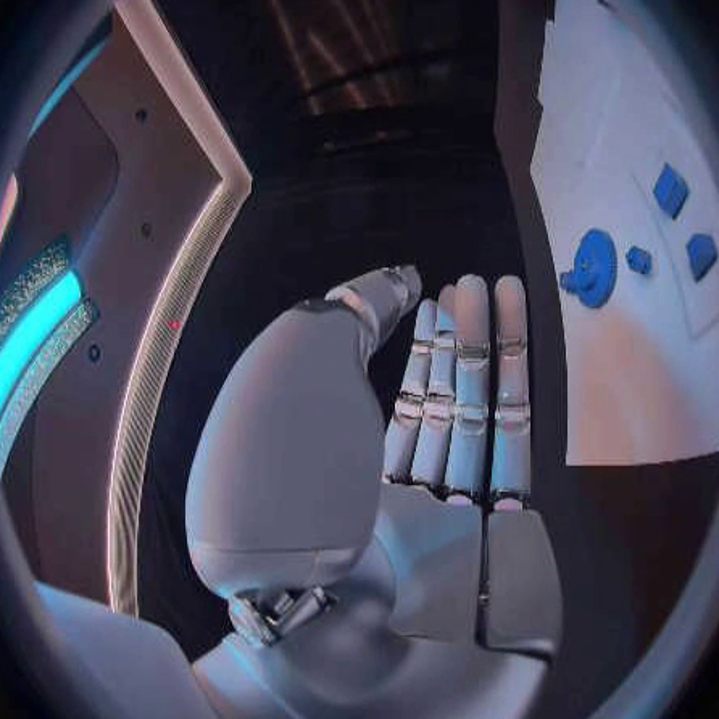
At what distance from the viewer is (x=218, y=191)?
1.385 m

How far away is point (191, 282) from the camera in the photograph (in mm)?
1274

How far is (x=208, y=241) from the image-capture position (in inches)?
53.34

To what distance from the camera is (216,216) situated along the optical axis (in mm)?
1391
